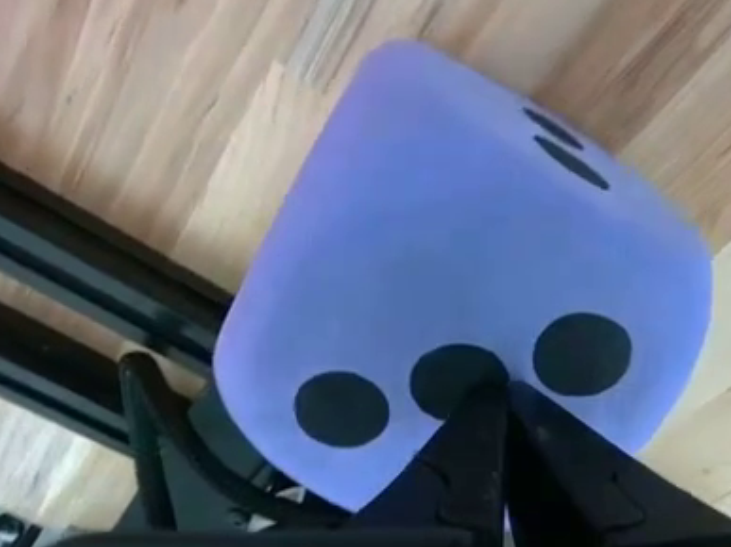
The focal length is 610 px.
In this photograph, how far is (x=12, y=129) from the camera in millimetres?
189

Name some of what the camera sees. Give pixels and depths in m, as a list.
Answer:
- purple die [459, 298]: 0.098 m

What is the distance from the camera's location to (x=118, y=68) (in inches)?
6.84

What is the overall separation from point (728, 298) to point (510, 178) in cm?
12.1

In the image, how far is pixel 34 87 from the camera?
0.181 m

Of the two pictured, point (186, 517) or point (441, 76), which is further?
point (186, 517)

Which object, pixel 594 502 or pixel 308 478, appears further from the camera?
pixel 308 478

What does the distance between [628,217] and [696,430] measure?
14.8 centimetres

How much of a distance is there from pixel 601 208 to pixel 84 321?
184mm

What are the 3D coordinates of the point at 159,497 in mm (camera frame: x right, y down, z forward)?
(-63, 70, 198)

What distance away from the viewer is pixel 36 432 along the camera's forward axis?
0.260 meters

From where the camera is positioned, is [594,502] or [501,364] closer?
[594,502]

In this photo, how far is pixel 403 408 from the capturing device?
0.107 meters

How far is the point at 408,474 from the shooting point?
69 millimetres

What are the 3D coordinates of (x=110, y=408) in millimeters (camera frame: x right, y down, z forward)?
(-84, 46, 216)

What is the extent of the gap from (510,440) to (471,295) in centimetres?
2.5

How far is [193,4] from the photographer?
0.161 meters

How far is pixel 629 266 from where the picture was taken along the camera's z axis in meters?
0.093
